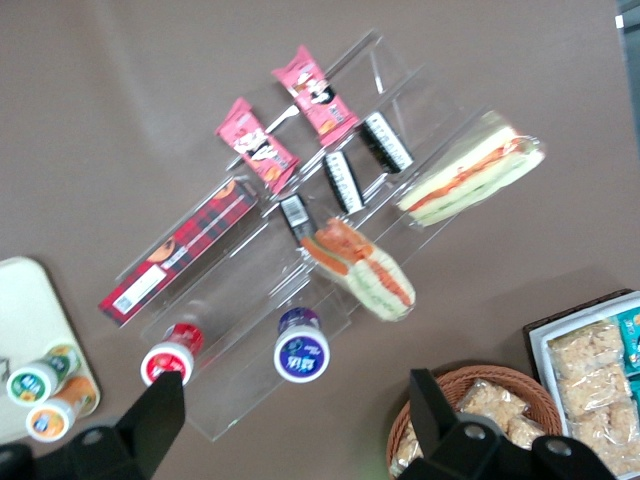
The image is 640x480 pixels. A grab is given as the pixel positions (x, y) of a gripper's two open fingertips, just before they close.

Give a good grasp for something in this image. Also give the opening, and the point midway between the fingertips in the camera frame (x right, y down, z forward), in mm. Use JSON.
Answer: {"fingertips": [[365, 156], [398, 131]], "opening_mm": 51, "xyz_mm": [71, -118, 472]}

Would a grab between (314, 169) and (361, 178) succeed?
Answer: Yes

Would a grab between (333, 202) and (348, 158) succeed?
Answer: No

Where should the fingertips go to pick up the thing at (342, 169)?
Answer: [[320, 188], [361, 173]]

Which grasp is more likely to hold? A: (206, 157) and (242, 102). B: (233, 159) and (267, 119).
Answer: B

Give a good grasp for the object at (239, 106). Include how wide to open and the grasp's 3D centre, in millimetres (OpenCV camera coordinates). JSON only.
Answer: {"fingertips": [[237, 158], [265, 122]], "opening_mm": 63, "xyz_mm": [-101, -138, 533]}

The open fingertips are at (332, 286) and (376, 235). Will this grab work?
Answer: Yes

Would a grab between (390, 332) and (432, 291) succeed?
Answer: No

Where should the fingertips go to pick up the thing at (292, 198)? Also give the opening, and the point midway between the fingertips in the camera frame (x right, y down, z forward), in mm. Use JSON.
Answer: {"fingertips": [[337, 295], [382, 236]], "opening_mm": 72, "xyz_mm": [34, 25, 374]}

